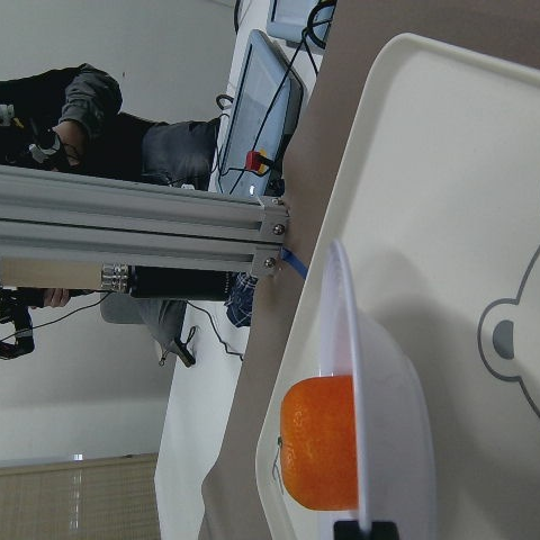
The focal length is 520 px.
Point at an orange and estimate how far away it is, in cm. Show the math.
Position in the image: (321, 444)
Edges: (314, 378), (320, 510)
Apparent size = sqrt((320 - 314)^2 + (510 - 378)^2) = 132 px
Physical size ≈ 5.5 cm
Distance from the camera = focal length * physical size / apparent size = 520 * 5.5 / 132 = 21.7 cm
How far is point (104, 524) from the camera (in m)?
1.98
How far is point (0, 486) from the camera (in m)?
1.98
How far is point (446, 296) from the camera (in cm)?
26.4
